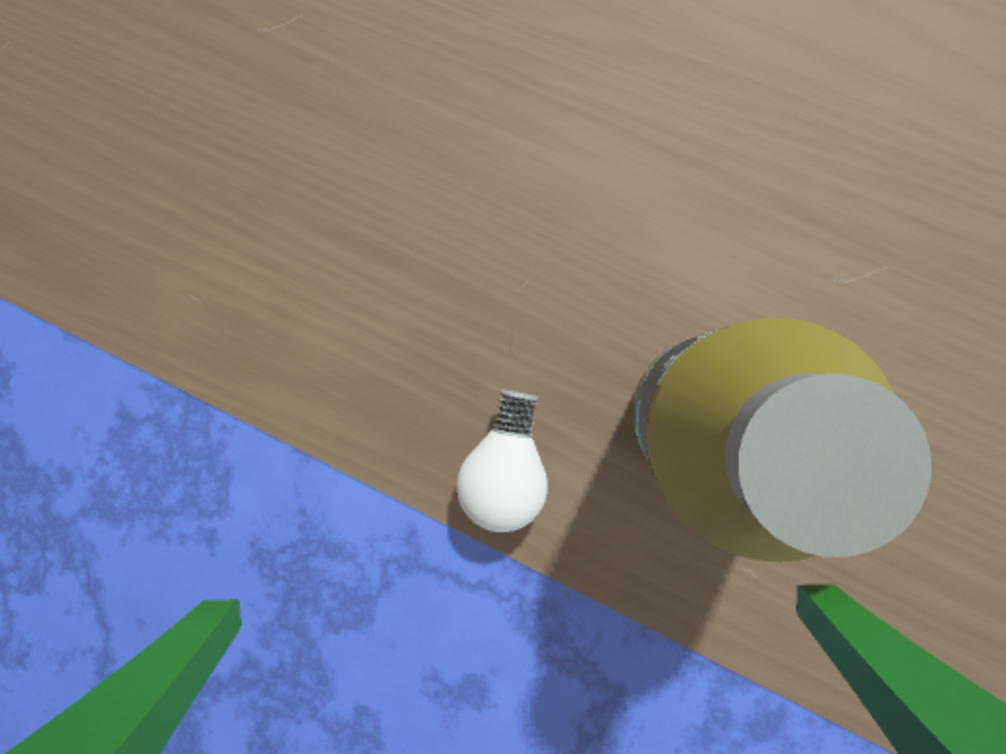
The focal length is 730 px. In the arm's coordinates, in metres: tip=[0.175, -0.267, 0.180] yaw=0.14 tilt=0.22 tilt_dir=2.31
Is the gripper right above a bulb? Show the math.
Bulb: at (505, 470)
Going straight down, the gripper lands at: (556, 494)
Offset right in the image ≈ -0.014 m
Offset up in the image ≈ 0.013 m
Image right, in the arm's axes = (cos(yaw), sin(yaw)) = (cos(0.14), sin(0.14)) = (0.990, 0.140)
Image up, in the arm's axes = (-sin(yaw), cos(yaw)) = (-0.140, 0.990)
Move = offset right × image right + offset up × image up = -0.014 × (0.990, 0.140) + 0.013 × (-0.140, 0.990) = (-0.016, 0.011) m
Goal = tip + move = (0.175, -0.267) + (-0.016, 0.011) = (0.159, -0.256) m
Distance to move = √((-0.016)² + 0.011²) = 0.019 m
Lined up (within 0.02 m)? 0.019 < 0.02, so yes
